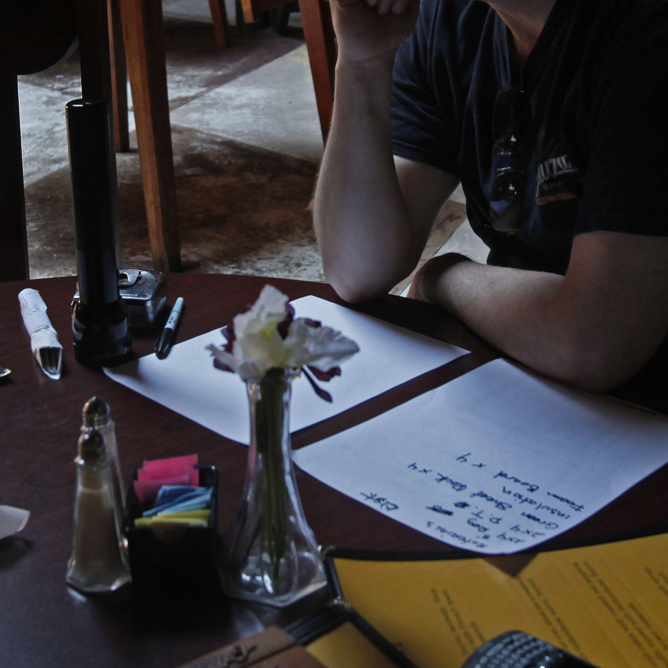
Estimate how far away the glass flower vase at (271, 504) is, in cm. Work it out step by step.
Opposite edges: (249, 380), (288, 607)
True size parallel to the image plane ≈ 14.0 cm
Apparent size = √((288 − 249)² + (607 − 380)²) = 230 px
Focal length ≈ 1080 px
Distance from the camera = focal length × true size ÷ apparent size = 1080 × 14.0 ÷ 230 = 65.7 cm
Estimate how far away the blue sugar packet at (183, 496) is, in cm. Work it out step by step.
Opposite edges: (156, 496), (210, 496)
True size parallel to the image plane ≈ 3.5 cm
Apparent size = 210 − 156 = 54 px
Distance from the camera = focal length × true size ÷ apparent size = 1080 × 3.5 ÷ 54 = 70.0 cm
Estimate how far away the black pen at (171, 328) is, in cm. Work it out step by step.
Opposite edges: (184, 299), (157, 357)
True size parallel to the image plane ≈ 6.1 cm
Apparent size = √((184 − 157)² + (357 − 299)²) = 64 px
Distance from the camera = focal length × true size ÷ apparent size = 1080 × 6.1 ÷ 64 = 102.9 cm
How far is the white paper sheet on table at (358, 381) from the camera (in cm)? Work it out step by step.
Opposite edges: (104, 372), (466, 351)
True size parallel to the image plane ≈ 32.2 cm
Apparent size = √((466 − 104)² + (372 − 351)²) = 363 px
Distance from the camera = focal length × true size ÷ apparent size = 1080 × 32.2 ÷ 363 = 95.8 cm
